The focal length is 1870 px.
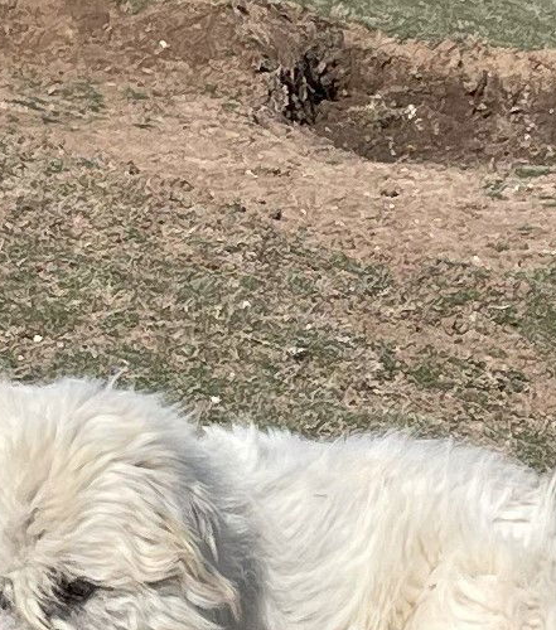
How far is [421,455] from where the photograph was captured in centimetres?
442

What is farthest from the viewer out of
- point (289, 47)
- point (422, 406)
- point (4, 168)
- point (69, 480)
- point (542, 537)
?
point (289, 47)

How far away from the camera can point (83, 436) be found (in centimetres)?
355

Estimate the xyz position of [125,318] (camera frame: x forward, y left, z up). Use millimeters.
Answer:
(6805, 551, -12)

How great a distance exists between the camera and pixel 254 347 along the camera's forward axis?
265 inches

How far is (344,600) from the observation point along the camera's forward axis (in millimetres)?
4090

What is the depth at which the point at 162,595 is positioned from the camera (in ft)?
11.5

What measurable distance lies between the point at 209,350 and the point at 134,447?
10.1ft

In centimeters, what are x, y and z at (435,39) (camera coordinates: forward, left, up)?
(1173, -99, 172)

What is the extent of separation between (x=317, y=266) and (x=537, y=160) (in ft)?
9.97

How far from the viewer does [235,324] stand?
6.87 metres

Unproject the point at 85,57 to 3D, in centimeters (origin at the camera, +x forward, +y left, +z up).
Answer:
(1027, 105, 140)

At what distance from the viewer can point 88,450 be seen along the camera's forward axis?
3.51 metres

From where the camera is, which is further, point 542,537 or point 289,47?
point 289,47

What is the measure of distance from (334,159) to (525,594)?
5.45m

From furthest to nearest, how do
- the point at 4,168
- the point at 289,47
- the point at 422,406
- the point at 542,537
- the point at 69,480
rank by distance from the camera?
the point at 289,47
the point at 4,168
the point at 422,406
the point at 542,537
the point at 69,480

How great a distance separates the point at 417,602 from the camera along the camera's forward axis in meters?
4.13

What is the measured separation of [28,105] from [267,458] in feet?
17.0

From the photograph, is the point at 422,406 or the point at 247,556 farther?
the point at 422,406

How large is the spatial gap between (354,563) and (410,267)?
3.70 meters

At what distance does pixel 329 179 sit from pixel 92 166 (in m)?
1.21

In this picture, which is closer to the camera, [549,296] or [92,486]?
[92,486]

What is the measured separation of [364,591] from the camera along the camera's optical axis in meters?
4.10
